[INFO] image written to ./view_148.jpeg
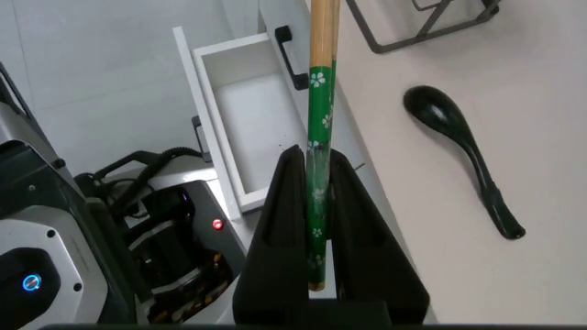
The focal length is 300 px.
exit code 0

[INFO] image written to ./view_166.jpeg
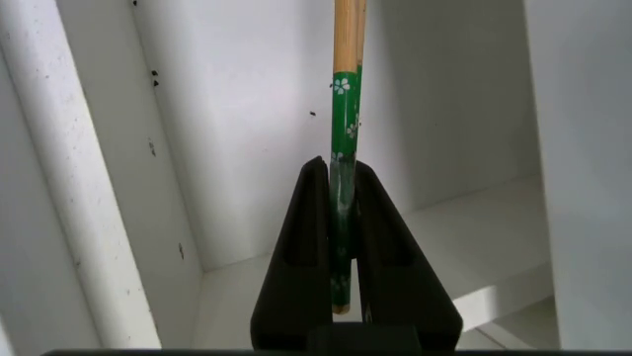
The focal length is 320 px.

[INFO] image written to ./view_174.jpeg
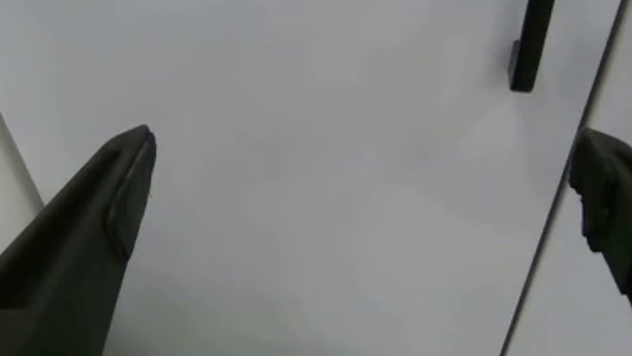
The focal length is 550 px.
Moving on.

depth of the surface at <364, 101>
roughly 32.2 centimetres
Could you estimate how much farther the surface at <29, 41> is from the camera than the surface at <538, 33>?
roughly 8.4 centimetres
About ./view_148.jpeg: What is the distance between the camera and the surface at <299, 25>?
roughly 36.2 centimetres
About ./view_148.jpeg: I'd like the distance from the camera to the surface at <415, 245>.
roughly 23.6 centimetres
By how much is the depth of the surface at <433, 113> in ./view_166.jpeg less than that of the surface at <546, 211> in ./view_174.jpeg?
9.9 centimetres
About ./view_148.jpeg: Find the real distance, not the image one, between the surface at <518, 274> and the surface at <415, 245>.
roughly 9.0 centimetres
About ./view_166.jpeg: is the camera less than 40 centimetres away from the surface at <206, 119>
yes
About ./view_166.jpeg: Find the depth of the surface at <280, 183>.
roughly 24.7 centimetres
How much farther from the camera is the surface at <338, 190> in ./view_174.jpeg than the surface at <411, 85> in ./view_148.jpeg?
10.6 centimetres
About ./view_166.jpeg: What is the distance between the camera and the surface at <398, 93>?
roughly 25.1 centimetres
